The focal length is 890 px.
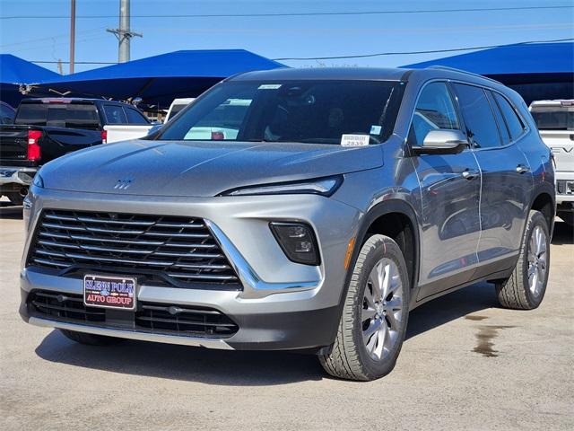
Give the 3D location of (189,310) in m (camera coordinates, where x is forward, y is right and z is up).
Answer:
(4.28, -0.47, -0.45)

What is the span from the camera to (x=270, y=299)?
425 cm

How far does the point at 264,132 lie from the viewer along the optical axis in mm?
5609

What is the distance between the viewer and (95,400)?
175 inches

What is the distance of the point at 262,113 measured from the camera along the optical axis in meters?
5.79

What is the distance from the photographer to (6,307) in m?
6.76

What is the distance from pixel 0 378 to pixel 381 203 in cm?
227

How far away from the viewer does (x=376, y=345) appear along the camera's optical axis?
194 inches

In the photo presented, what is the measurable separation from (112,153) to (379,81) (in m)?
1.83

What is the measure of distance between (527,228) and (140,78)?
17.2 metres

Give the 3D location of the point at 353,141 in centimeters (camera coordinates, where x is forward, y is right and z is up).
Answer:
(521, 39, 43)

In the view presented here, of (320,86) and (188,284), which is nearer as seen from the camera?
(188,284)

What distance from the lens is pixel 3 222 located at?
13422mm

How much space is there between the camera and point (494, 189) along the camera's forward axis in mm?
6332

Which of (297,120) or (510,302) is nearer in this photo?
(297,120)

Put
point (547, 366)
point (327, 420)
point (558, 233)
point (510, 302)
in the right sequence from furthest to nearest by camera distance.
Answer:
point (558, 233) → point (510, 302) → point (547, 366) → point (327, 420)

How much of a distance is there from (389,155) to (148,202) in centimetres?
151

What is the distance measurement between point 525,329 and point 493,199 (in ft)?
3.32

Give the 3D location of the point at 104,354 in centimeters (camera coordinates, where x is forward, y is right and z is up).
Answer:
(541, -111, -84)

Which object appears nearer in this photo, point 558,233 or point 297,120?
point 297,120

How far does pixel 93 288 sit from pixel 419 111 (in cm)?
240

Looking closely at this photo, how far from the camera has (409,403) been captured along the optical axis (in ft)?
14.8

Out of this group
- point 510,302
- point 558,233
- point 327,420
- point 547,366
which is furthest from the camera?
point 558,233
